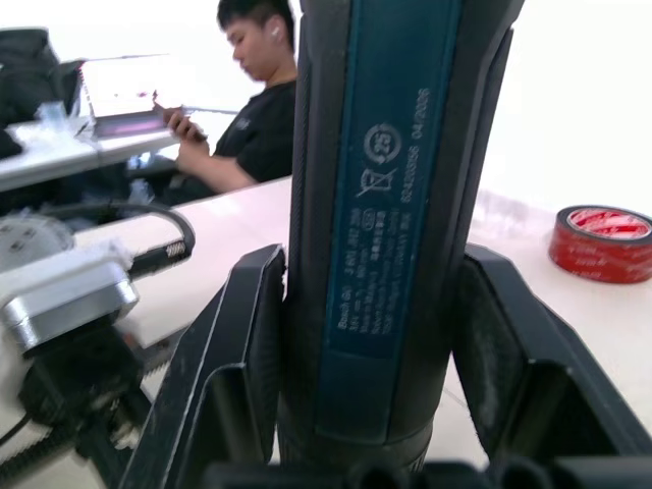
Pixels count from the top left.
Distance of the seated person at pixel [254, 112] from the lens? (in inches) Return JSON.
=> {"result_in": 36.3}
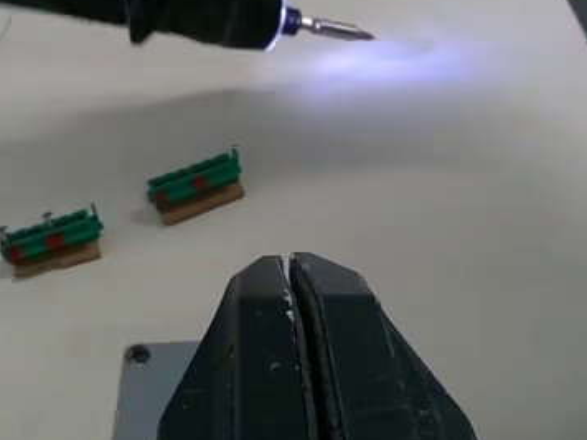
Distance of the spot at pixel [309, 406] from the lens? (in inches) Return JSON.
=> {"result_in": 2.6}
